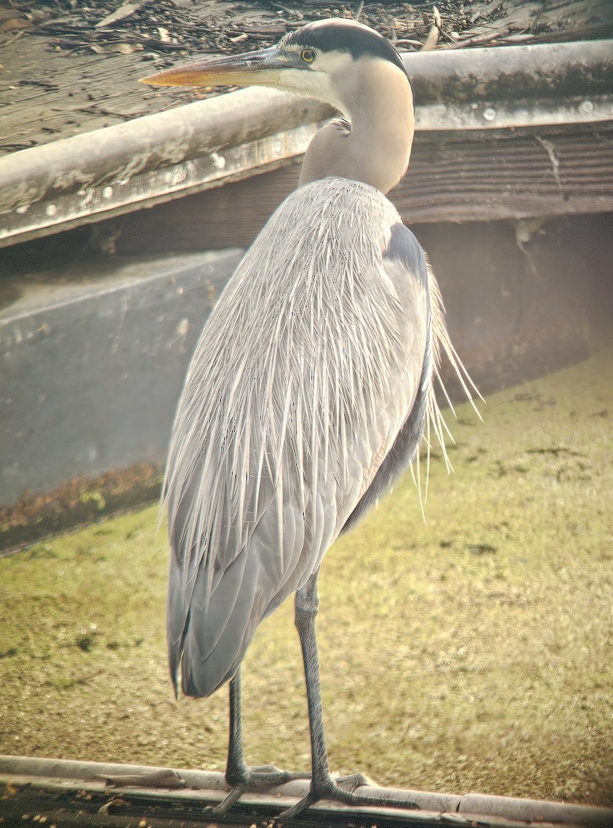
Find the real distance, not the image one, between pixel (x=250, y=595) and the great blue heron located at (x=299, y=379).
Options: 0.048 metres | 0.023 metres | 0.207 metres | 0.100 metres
0.207 metres
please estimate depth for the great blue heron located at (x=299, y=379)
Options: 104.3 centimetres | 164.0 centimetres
104.3 centimetres
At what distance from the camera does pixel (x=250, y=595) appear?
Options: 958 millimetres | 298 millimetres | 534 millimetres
958 millimetres
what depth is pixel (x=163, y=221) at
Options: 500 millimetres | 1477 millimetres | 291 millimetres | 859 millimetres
1477 millimetres
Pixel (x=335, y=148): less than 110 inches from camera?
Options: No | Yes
Yes
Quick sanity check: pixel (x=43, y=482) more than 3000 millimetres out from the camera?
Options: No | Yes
No
